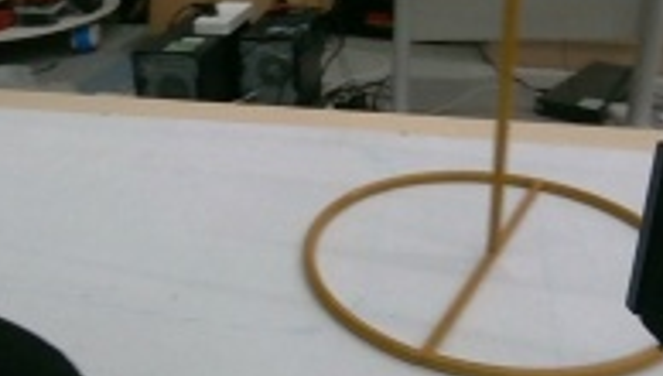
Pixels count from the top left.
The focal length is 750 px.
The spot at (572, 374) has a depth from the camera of 0.266 m.
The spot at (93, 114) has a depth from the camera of 0.493 m.
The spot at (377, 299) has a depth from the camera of 0.306 m.
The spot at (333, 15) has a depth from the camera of 2.867 m.
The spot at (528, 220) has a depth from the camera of 0.368 m.
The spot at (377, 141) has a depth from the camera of 0.453 m.
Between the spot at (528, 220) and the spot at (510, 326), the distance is 0.086 m.
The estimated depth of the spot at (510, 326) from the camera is 0.294 m.
